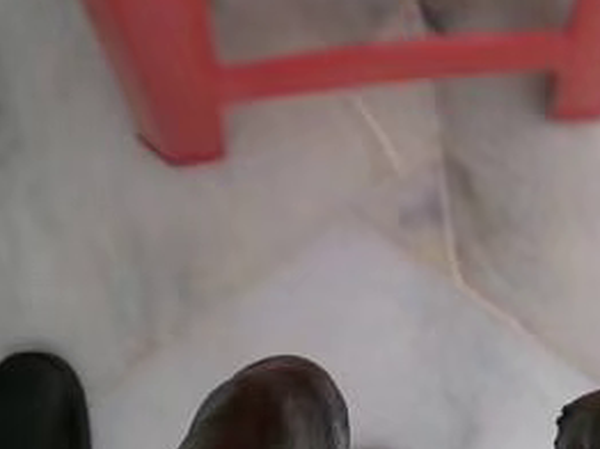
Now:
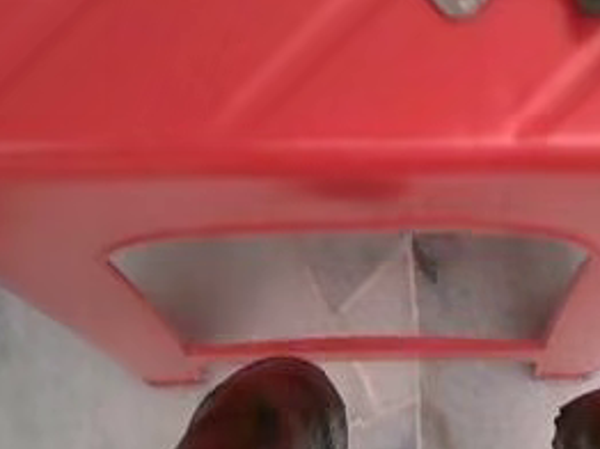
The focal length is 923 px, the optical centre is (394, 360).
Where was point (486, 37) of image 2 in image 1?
out of view
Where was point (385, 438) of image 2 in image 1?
[409, 195]
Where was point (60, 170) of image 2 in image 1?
out of view
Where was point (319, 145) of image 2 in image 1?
out of view
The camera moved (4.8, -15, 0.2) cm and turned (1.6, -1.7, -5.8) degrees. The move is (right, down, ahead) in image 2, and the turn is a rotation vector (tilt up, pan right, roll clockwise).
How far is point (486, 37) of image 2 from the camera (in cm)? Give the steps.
Match in image 1: out of view, so can't triangulate
Depth by eye ≈ 20.6 cm
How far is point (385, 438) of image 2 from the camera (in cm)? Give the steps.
Match in image 1: (409, 195)
Lens distortion: small
Without the rotation = (409, 195) rotated by (-1.6, 1.7, 5.8) degrees = (451, 225)
Shift in y = 225 − 438 = -213 px
Pixels from centre = 225 − 360 = -135 px
Depth = (focal length × move down − pixels from centre × move ahead) ÷ shift = (923 × (-15) − (-135) × 0.2) ÷ (-213) = (-13845 − (-27)) ÷ (-213) = -13818 ÷ (-213) = 64.9 cm
